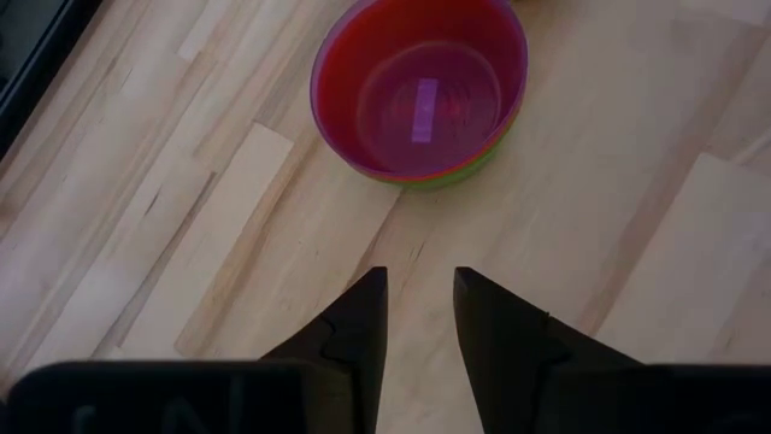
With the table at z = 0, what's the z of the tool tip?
To bring its tips level with the table, the hand must descend 5.3 inches.
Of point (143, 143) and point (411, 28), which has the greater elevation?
Of point (143, 143) and point (411, 28), point (411, 28) is higher.
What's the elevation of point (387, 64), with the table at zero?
Relative to the table, the height of point (387, 64) is 0.8 inches.
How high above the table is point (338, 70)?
Measured up from the table, point (338, 70) is at 1.8 inches.
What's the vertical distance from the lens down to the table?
The lens's height over the table is 9.6 inches.
